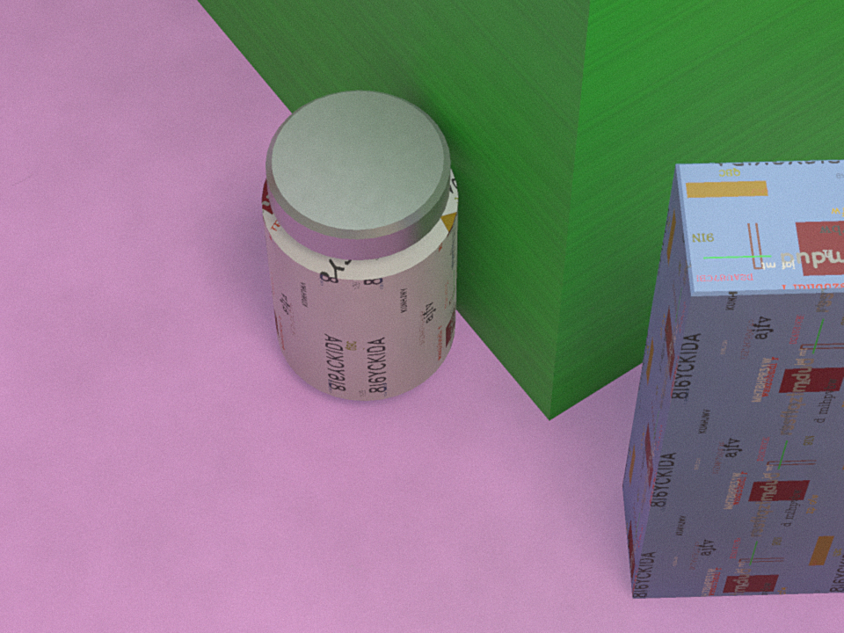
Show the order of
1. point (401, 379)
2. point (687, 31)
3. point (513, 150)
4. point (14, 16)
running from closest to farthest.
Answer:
point (687, 31), point (513, 150), point (401, 379), point (14, 16)

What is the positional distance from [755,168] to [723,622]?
0.182 metres

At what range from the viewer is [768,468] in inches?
22.85

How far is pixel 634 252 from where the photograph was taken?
2.071 ft

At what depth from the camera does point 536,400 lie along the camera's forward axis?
0.687 meters

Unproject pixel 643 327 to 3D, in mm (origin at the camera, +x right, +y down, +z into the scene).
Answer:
(72, 4, 677)

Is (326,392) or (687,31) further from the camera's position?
(326,392)

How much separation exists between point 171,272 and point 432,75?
0.471ft

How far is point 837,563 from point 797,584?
0.017m

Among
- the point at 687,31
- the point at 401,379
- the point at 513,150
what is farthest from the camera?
the point at 401,379

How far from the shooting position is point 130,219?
731mm

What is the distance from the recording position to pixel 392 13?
24.56 inches

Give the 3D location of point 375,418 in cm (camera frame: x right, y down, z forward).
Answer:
(-1.5, 3.4, 68.7)

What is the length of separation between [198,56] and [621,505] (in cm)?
23.7

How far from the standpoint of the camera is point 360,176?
619 mm

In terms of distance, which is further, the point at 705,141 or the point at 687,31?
the point at 705,141

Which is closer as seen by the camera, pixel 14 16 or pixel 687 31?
pixel 687 31

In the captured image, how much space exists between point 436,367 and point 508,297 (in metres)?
0.042

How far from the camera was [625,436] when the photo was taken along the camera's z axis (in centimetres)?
68.4

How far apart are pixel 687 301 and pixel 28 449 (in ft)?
0.864

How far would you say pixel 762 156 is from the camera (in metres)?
0.636

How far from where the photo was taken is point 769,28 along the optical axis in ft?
1.895

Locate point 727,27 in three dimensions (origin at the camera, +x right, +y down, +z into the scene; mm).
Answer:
(83, -78, 563)
